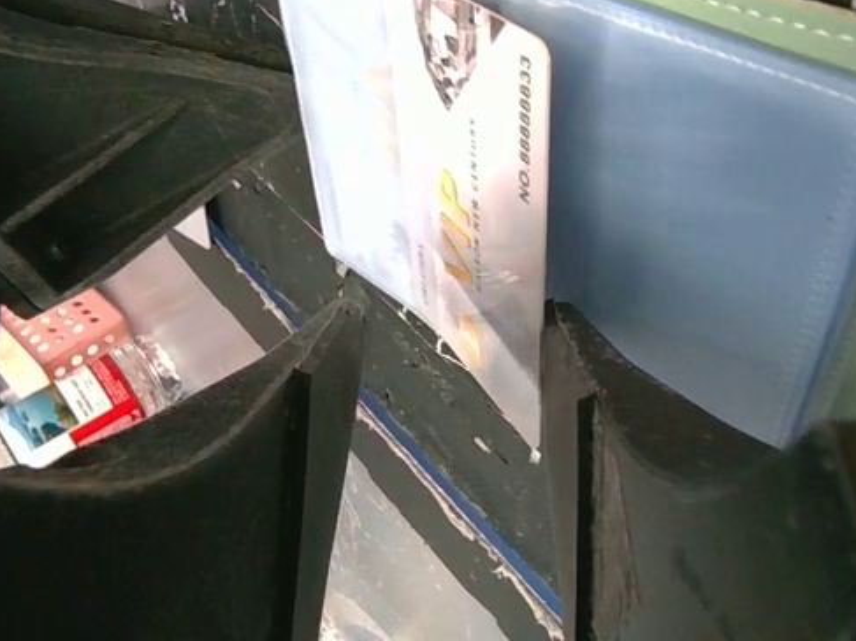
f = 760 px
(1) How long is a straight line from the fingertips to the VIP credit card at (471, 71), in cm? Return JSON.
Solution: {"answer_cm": 4.8}
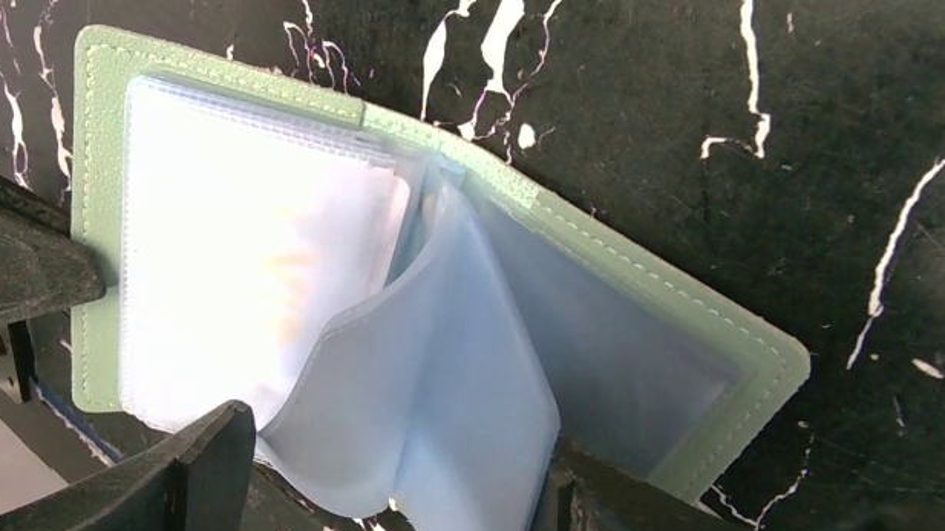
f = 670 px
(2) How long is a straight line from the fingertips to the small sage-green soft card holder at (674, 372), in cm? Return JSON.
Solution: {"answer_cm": 6.4}
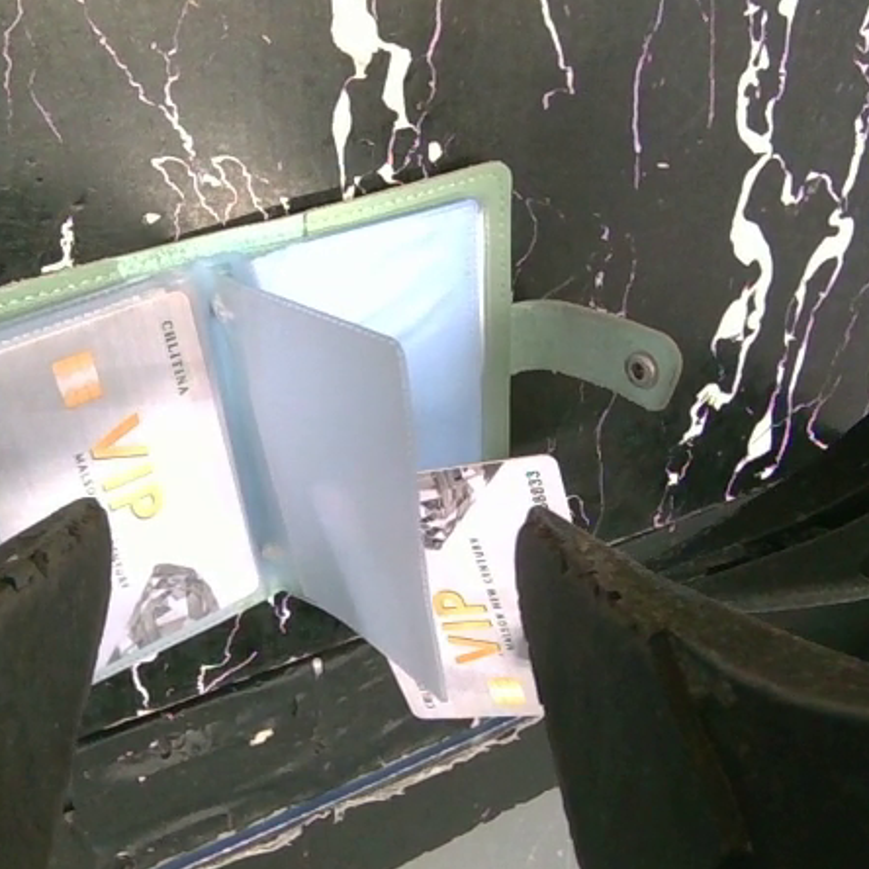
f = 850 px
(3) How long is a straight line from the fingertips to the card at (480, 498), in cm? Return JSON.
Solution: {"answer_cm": 4.6}
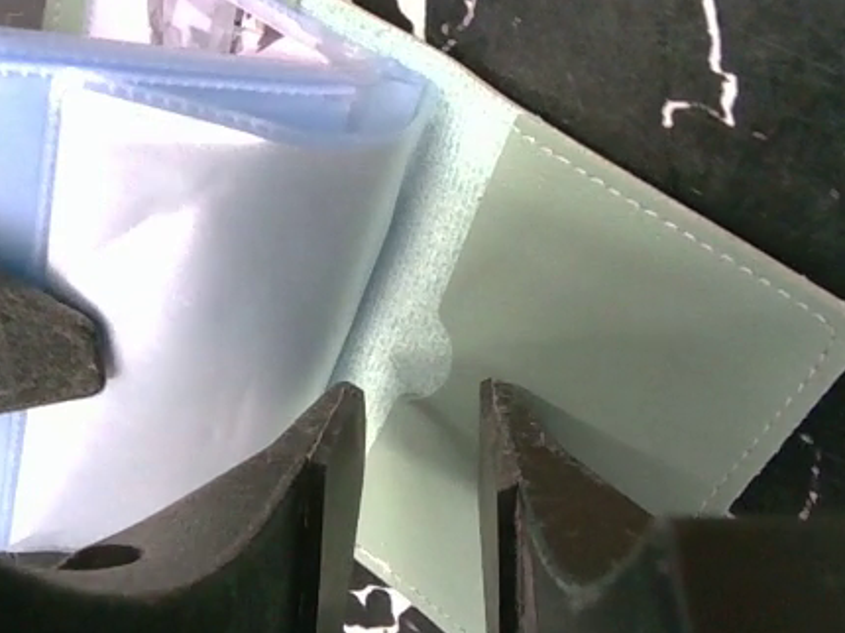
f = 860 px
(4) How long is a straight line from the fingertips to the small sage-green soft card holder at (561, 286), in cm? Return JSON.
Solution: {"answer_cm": 3.3}
